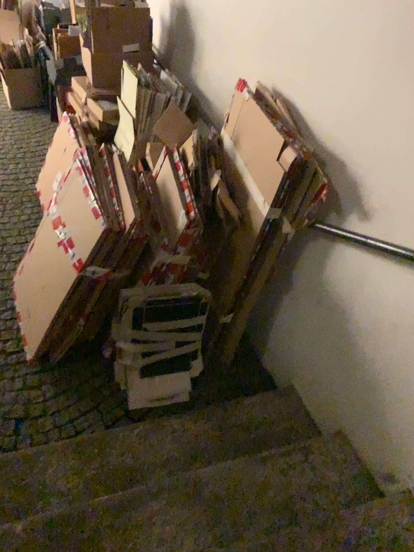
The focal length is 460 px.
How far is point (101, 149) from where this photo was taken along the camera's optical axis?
86.3 inches

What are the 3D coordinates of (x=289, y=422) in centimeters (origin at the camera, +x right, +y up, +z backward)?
(36, -67, -202)

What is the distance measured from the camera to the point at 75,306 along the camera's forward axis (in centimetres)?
205

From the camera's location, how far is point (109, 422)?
2.05m

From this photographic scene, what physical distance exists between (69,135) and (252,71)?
1171mm

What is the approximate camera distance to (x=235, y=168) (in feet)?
6.50

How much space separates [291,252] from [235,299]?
1.16 ft

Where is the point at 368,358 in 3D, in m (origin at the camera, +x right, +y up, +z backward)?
(0.57, -0.31, -1.60)

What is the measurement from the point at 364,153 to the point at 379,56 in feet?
0.95

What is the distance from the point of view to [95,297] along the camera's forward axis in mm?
2049

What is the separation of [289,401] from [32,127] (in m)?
3.15

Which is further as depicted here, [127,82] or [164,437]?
[127,82]

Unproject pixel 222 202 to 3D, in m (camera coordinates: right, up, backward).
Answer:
(0.07, 0.29, -2.00)

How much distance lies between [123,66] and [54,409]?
1866 mm

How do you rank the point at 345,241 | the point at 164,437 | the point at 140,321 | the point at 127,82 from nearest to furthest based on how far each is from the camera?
the point at 345,241 < the point at 164,437 < the point at 140,321 < the point at 127,82

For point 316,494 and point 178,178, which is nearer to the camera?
point 316,494

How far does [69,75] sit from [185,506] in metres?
2.97

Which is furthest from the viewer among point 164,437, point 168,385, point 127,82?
point 127,82

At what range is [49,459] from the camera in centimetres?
176

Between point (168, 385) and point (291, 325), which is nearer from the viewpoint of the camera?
point (291, 325)

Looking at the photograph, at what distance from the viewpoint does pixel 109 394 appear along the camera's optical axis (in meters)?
2.15

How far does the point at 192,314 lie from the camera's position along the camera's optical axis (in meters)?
2.11

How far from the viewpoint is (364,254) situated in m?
1.55
